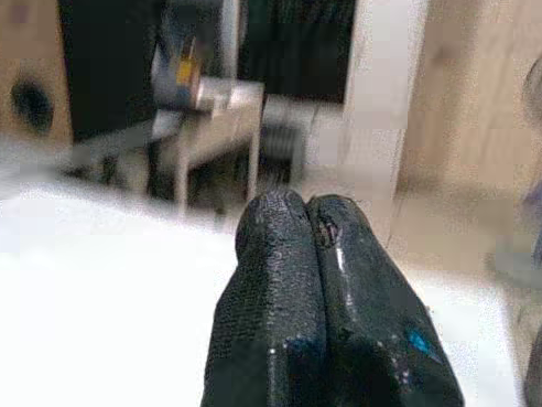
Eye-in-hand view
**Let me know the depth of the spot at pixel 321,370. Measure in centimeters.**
Approximately 6.3 cm.

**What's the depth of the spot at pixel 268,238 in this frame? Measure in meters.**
Approximately 0.073 m.

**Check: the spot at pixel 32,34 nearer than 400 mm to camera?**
Nope.

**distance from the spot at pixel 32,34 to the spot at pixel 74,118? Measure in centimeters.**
Approximately 17.2 cm.

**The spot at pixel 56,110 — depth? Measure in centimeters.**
Approximately 87.0 cm.

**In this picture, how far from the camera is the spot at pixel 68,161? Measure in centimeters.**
Approximately 84.1 cm.

